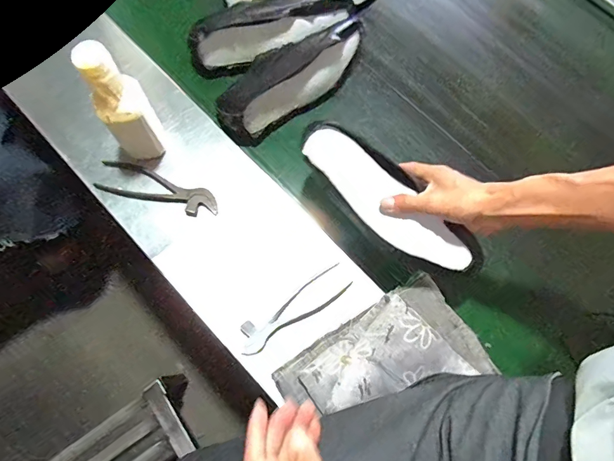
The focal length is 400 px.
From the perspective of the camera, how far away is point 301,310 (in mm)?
581

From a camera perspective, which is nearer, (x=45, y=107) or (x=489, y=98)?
(x=45, y=107)

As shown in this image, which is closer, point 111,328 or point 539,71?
point 539,71

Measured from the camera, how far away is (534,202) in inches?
16.86

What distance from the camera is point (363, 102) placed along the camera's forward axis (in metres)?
0.744

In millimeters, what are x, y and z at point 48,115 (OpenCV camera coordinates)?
(-431, -192, 666)

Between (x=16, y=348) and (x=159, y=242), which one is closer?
(x=159, y=242)

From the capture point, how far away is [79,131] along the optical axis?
2.168ft

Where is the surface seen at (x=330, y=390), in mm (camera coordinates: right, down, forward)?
(30, 203, 506)

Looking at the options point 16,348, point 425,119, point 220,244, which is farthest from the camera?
point 16,348

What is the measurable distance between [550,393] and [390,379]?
0.623 feet

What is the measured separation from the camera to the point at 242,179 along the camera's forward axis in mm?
641

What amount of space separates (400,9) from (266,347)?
2.362 feet

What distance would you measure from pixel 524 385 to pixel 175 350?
1.075 m

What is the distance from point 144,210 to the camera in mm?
625

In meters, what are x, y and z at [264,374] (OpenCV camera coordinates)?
(-0.059, 0.199, 0.551)

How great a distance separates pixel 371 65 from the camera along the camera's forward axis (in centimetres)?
76.6

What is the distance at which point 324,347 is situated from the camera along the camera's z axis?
1.811 ft

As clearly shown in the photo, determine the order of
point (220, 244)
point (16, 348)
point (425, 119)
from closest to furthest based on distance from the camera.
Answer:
point (220, 244) → point (425, 119) → point (16, 348)

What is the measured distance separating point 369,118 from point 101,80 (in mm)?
443

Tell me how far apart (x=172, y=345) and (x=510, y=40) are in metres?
1.198

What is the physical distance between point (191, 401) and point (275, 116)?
0.916 m

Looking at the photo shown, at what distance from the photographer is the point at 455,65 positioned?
2.571 feet
